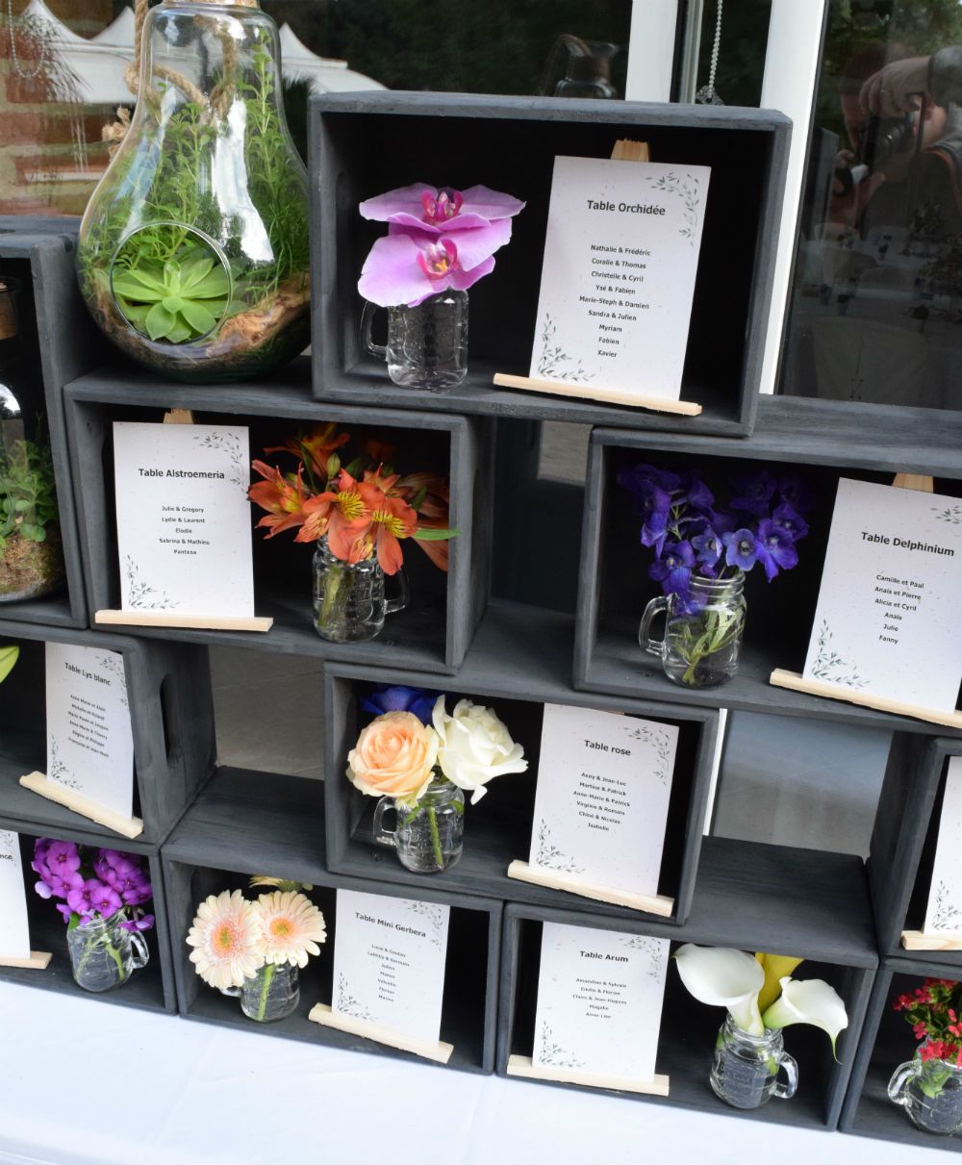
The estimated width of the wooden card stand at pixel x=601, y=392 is 13.0 centimeters.
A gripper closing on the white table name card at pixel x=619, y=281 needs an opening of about 9.7 centimeters.
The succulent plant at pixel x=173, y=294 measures 7.2 centimeters across.
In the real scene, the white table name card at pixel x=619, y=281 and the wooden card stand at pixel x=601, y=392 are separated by 7.0 centimeters, point to point.
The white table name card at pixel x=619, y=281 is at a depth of 103.5 centimeters.
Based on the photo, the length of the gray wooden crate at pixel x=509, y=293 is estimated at 30.8 centimeters.
